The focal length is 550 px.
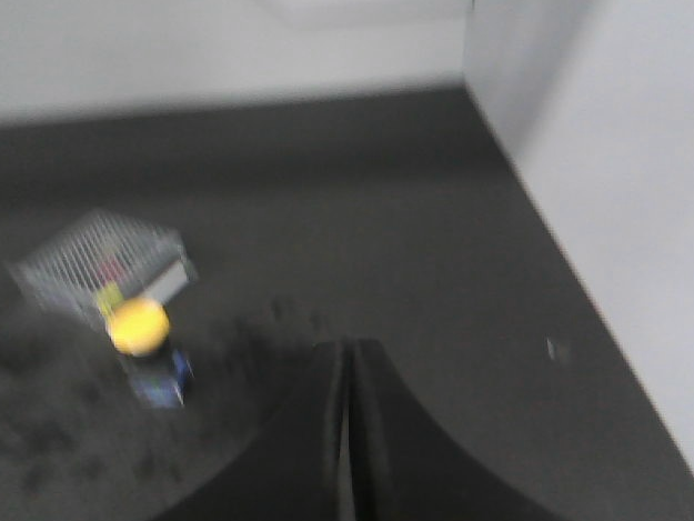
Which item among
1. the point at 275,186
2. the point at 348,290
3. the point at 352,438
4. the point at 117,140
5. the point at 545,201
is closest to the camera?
the point at 352,438

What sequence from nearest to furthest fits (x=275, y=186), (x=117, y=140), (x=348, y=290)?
(x=348, y=290) → (x=275, y=186) → (x=117, y=140)

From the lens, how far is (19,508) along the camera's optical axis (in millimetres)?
367

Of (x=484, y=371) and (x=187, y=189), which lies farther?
(x=187, y=189)

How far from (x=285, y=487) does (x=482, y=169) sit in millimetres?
616

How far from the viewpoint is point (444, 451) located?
0.08 meters

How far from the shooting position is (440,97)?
0.82 m

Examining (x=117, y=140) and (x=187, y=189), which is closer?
(x=187, y=189)

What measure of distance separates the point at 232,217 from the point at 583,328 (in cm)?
36.9

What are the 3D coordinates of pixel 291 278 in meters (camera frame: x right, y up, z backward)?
(-0.052, -0.017, -0.520)

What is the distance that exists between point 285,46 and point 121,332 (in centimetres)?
59.1

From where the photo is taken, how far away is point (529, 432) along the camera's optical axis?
0.38m

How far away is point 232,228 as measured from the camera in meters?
0.59

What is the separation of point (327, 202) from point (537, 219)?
22.4cm

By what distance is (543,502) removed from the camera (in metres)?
0.34

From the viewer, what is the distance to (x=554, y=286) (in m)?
0.49

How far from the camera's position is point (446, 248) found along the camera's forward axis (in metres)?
0.54

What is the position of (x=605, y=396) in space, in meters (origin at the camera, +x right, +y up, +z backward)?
(0.184, -0.096, -0.398)

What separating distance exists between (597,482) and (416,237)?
10.79 inches

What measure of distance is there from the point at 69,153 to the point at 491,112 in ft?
1.90

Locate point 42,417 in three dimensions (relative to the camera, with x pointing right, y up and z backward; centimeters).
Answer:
(-22.9, -11.8, -42.1)

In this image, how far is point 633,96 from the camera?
1.256 ft

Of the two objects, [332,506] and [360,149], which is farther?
[360,149]
